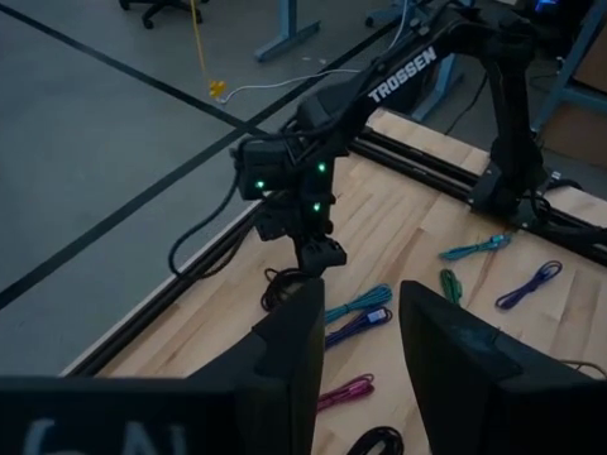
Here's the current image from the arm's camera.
Depth reading at the spot at pixel [479, 268]? Reply in plain English.
Depth: 0.71 m.

Is the distance from the camera to the spot at pixel [75, 43] greater than the distance to the spot at pixel [473, 325]? Answer yes or no.
yes

In the actual world, the spot at pixel [479, 268] is how far from the spot at pixel [154, 315]? Reply in plain English.
The distance is about 0.55 m.

Is the spot at pixel [425, 350] nearer to the point the photo was taken from than the spot at pixel [57, 249]? Answer yes or no.
yes

For the log: distance between the spot at pixel [75, 43] and the spot at pixel [425, 350]? Reply in plain English.
Somewhere around 3.63 m.

Which sits closer to the camera, the spot at pixel [154, 315] or the spot at pixel [86, 158], in this frame? Reply in plain English.
The spot at pixel [154, 315] is closest.

